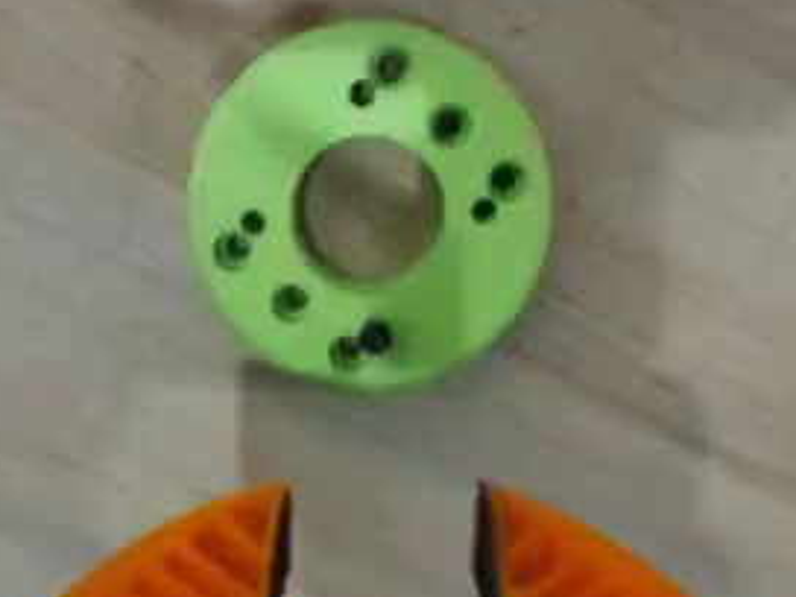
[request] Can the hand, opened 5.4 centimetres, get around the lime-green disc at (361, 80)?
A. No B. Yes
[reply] A
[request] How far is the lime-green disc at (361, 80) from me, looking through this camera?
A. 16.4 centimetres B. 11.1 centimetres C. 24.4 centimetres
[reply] C
